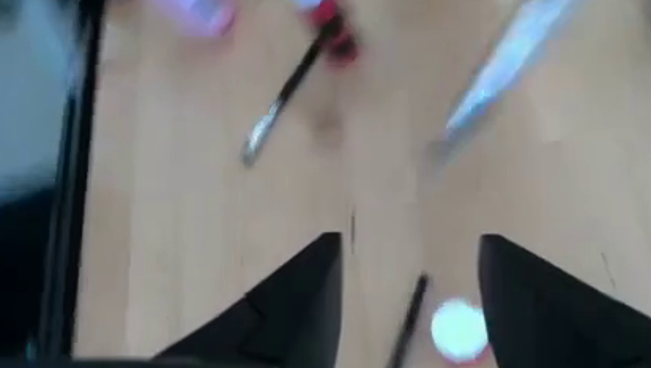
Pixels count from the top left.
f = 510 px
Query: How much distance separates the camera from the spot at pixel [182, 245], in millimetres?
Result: 414
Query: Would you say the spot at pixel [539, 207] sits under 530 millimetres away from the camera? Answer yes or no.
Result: yes
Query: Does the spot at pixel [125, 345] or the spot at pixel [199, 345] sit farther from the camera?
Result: spot at pixel [125, 345]
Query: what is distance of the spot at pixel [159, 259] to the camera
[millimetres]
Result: 415
